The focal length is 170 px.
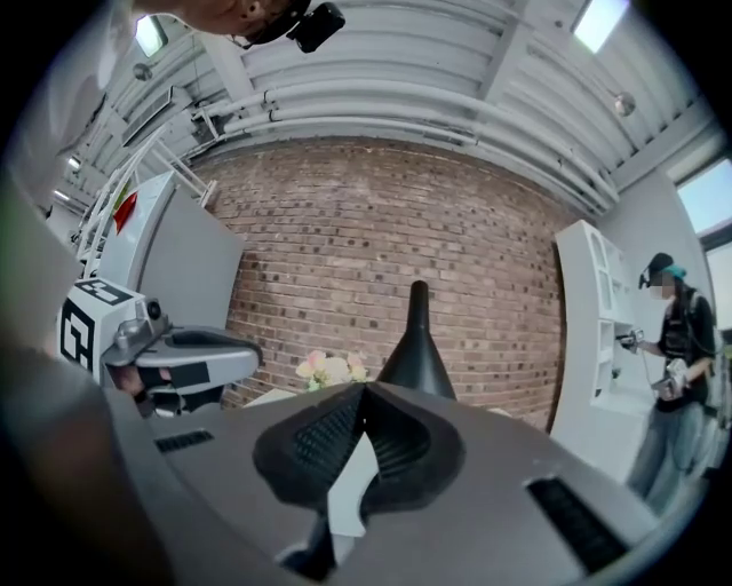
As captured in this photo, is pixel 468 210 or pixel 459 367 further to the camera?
pixel 468 210

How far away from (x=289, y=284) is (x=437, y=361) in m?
0.808

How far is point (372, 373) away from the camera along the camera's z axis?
30.87 inches

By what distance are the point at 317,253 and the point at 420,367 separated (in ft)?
2.628

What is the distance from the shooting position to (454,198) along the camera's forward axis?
3.224 feet

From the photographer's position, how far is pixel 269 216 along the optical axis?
0.949 meters

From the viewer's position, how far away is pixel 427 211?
956mm

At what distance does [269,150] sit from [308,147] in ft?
1.175

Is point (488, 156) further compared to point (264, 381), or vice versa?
point (488, 156)

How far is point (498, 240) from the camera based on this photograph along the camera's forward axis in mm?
926

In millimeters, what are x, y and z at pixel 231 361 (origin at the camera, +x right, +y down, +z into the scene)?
(-111, 57, 116)

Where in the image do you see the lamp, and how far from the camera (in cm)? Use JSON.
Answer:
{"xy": [416, 345], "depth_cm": 28.1}

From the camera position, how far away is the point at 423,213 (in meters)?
0.952

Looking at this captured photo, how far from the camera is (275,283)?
0.867 metres

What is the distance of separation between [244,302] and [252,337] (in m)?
0.198

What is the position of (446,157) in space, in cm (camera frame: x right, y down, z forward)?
(63.4, -105.3, 107.3)

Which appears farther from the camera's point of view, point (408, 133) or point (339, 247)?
point (408, 133)

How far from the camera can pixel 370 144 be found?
1083mm
